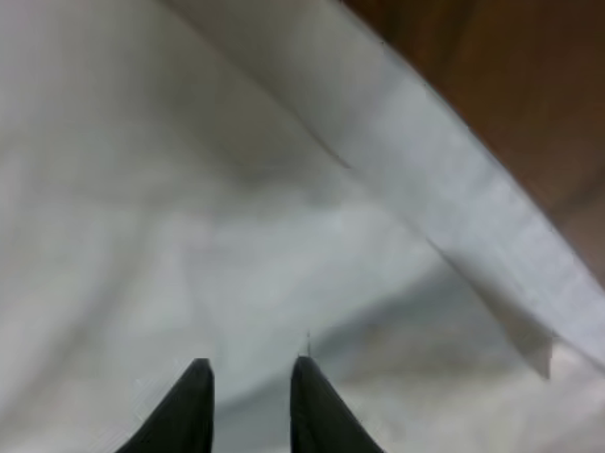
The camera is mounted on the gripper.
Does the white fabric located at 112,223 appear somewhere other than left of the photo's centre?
no
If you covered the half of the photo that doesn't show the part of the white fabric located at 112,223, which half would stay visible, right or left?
left
